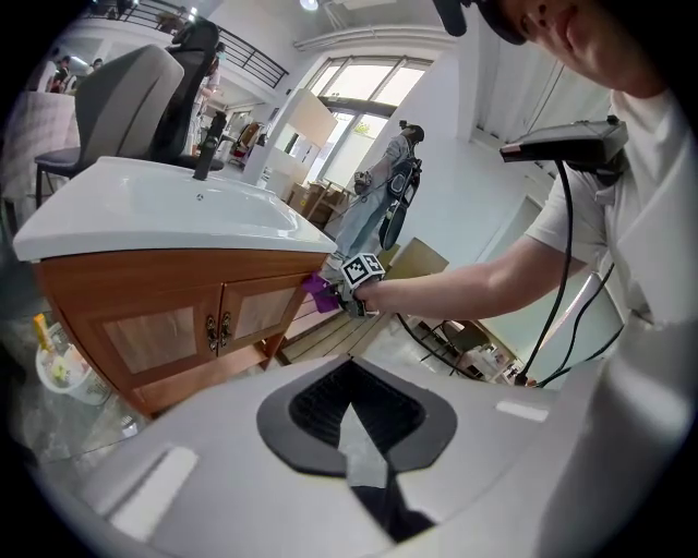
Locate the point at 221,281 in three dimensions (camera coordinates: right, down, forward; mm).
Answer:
(-244, 11, 270)

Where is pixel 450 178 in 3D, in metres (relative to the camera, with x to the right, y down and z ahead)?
(1.519, -1.465, 2.007)

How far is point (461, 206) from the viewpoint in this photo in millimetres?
2018

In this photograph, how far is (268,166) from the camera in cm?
238.4

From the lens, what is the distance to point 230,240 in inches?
9.41

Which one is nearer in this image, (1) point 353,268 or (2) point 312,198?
(1) point 353,268

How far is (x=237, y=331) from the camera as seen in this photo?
0.394 meters

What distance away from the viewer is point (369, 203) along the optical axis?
132.6cm

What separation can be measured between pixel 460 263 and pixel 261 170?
353.6 centimetres

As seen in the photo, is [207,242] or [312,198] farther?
[312,198]

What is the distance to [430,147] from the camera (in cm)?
203.2

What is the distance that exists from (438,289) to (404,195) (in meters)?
1.248

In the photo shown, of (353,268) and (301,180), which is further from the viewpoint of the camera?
(301,180)

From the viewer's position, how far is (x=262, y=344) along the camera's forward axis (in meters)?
0.750

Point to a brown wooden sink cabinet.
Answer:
[165,317]

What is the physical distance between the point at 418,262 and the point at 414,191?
1270 millimetres

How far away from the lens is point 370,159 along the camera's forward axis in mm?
2446

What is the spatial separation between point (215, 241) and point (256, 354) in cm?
72.0
